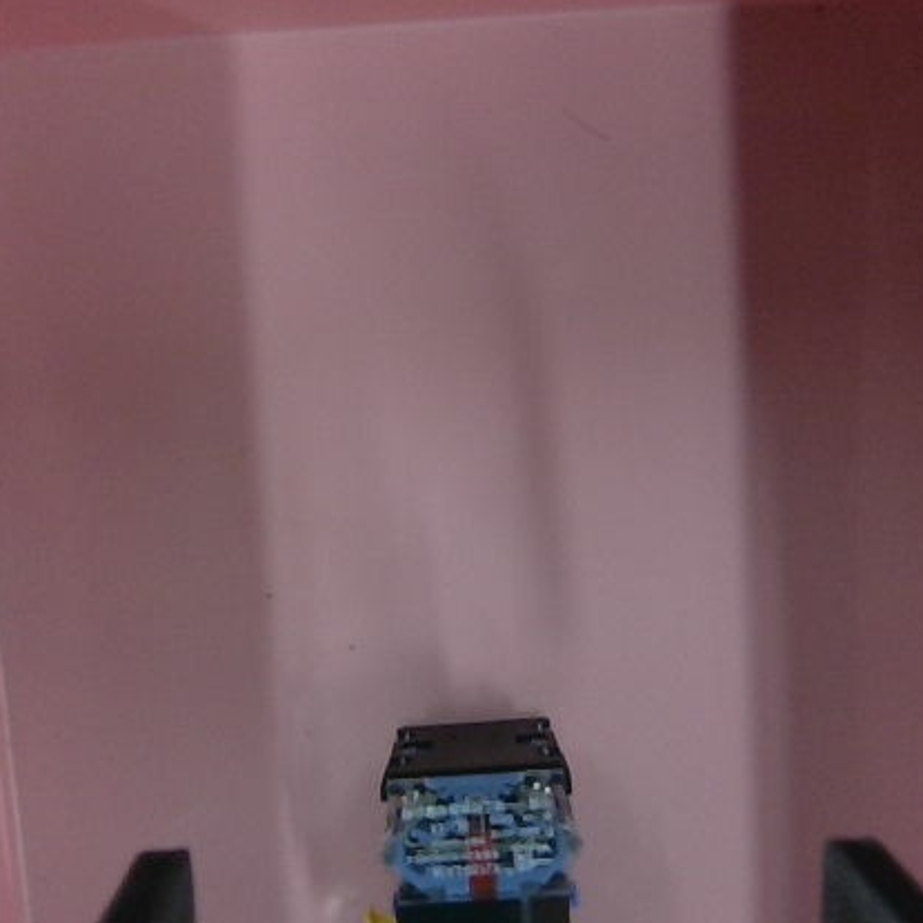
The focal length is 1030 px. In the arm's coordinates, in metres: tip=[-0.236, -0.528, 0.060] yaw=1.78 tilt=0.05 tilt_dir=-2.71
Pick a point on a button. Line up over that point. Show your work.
Button: at (477, 852)
Where the gripper would land: (493, 808)
Offset right in the image ≈ -0.004 m
Offset up in the image ≈ -0.007 m
Image right, in the arm's axes = (cos(yaw), sin(yaw)) = (cos(1.78), sin(1.78)) = (-0.208, 0.978)
Image up, in the arm's axes = (-sin(yaw), cos(yaw)) = (-0.978, -0.208)
Move = offset right × image right + offset up × image up = -0.004 × (-0.208, 0.978) + (-0.007) × (-0.978, -0.208) = (0.008, -0.002) m
Target = tip + move = (-0.236, -0.528) + (0.008, -0.002) = (-0.228, -0.530) m
Distance to move = √(0.008² + (-0.002)²) = 0.008 m
Lined up already (within 0.02 m)? 0.008 < 0.02, so yes
